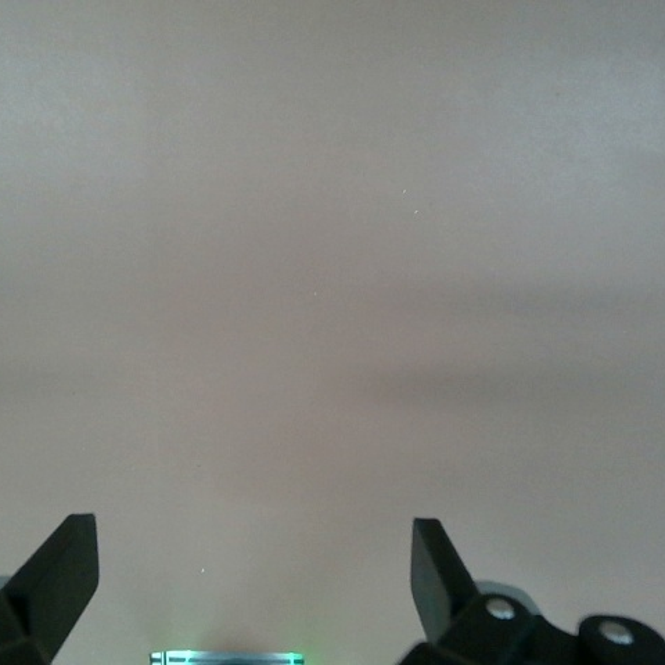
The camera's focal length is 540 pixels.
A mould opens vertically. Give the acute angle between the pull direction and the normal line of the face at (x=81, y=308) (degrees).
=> Approx. 0 deg.
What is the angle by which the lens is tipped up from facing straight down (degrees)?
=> Approx. 17 deg.
